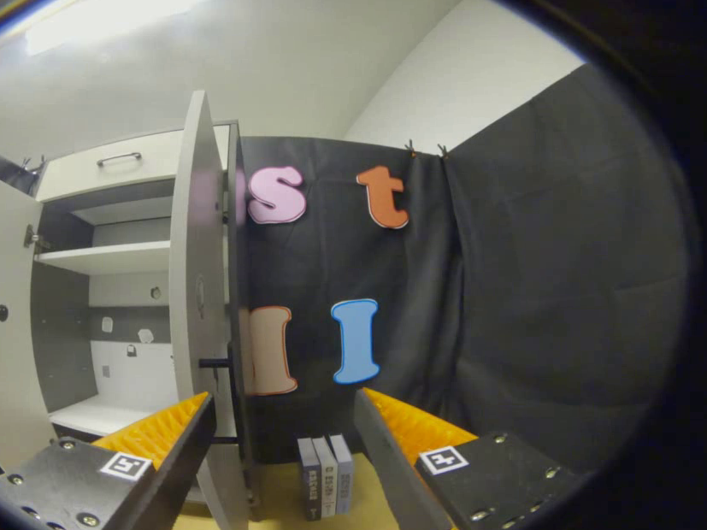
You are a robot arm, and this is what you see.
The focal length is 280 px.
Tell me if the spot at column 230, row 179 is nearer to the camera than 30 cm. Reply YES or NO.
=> NO
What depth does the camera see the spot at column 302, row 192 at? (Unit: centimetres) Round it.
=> I'd estimate 85 cm.
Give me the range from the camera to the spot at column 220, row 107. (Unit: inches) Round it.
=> It's 67 in away.
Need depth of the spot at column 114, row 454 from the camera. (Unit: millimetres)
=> It's about 44 mm away.
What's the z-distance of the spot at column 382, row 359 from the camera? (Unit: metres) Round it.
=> It's 0.80 m away.
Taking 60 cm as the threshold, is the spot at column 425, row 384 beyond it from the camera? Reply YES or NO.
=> YES
